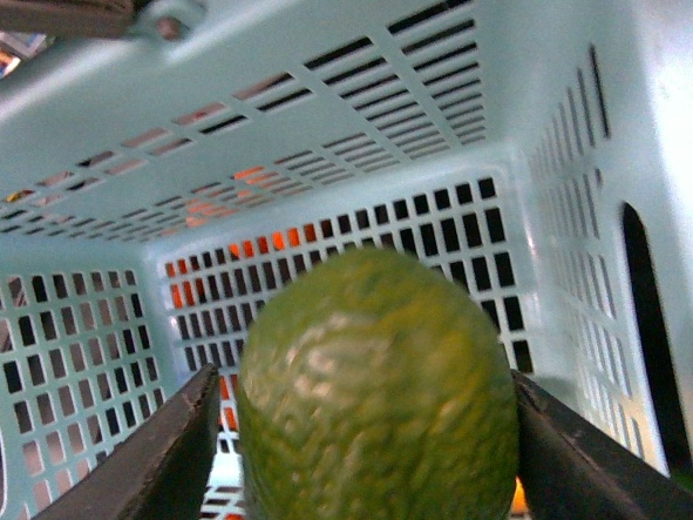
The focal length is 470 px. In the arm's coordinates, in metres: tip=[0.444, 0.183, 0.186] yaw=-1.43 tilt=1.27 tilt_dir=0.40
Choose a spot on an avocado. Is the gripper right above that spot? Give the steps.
Avocado: at (376, 392)
Going straight down, the gripper lands at: (354, 384)
Gap right in the image ≈ 0.017 m
Gap up in the image ≈ -0.014 m
Image right, in the arm's axes = (cos(yaw), sin(yaw)) = (cos(-1.43), sin(-1.43)) = (0.140, -0.990)
Image up, in the arm's axes = (-sin(yaw), cos(yaw)) = (0.990, 0.140)
Move = gap right × image right + gap up × image up = 0.017 × (0.140, -0.990) + (-0.014) × (0.990, 0.140) = (-0.011, -0.019) m
Goal = tip + move = (0.444, 0.183) + (-0.011, -0.019) = (0.433, 0.164) m
Length of the move = √((-0.011)² + (-0.019)²) = 0.022 m
Lined up (within 0.02 m)? 0.022 ≥ 0.02, so no
